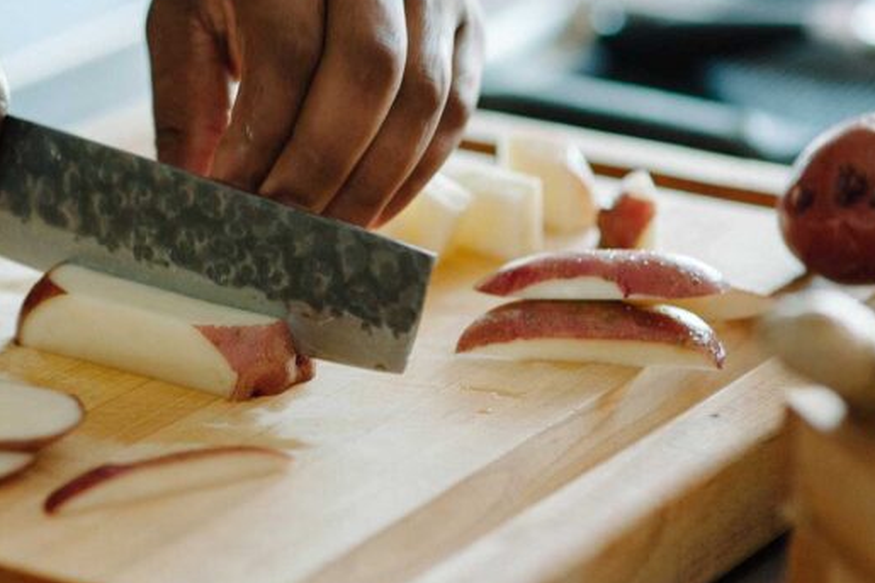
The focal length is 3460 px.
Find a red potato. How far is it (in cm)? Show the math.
Position in the image: (162, 333)
Opposite edges: (22, 303), (311, 373)
Size in the image = √((311 - 22)² + (373 - 303)²) = 297 px
True size ≈ 9.2 cm
Depth = focal length × true size / size in the image = 3460 × 9.2 / 297 = 107.2 cm
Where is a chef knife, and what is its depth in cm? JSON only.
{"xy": [201, 243], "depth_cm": 108.7}
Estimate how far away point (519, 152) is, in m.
1.255
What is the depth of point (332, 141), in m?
1.091
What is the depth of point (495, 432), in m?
1.046
